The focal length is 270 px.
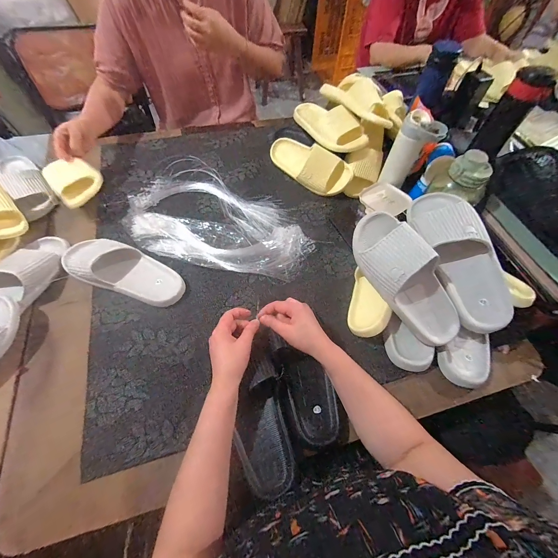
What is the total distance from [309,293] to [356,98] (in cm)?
50.5

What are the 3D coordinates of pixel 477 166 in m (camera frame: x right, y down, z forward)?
(0.396, -0.225, 0.544)

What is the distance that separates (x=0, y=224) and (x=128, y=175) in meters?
0.308

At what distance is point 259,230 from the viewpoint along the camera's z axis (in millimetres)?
682

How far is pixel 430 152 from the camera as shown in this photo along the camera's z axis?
69.0 cm

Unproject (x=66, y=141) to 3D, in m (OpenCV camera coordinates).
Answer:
(-0.528, -0.340, 0.677)

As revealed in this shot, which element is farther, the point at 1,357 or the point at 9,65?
the point at 9,65

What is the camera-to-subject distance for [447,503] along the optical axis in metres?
0.252

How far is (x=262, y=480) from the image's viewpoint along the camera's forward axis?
1.346 ft

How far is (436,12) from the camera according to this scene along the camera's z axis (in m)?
1.035

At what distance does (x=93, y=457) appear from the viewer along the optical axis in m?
0.429

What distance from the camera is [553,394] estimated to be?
0.714 metres

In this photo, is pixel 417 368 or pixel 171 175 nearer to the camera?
pixel 417 368

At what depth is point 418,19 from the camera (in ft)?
3.344

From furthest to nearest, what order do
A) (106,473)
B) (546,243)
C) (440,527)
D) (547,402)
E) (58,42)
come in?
1. (58,42)
2. (547,402)
3. (546,243)
4. (106,473)
5. (440,527)

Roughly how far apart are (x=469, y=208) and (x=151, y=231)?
67.7 cm

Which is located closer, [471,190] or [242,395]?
[242,395]

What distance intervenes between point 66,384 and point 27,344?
0.105 meters

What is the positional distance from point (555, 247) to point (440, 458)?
0.489 meters

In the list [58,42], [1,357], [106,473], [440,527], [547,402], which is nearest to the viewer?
[440,527]

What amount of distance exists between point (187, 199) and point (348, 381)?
0.603m

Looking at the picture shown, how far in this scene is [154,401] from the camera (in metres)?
0.480

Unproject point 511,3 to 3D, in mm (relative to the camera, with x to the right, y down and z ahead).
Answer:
(1374, -1624, 1611)
